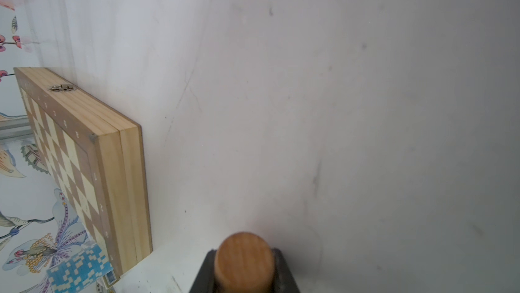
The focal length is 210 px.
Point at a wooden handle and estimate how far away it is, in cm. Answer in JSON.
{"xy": [243, 263], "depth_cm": 7.2}
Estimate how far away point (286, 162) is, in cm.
7.9
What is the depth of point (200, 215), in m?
0.126
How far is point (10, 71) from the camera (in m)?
0.389
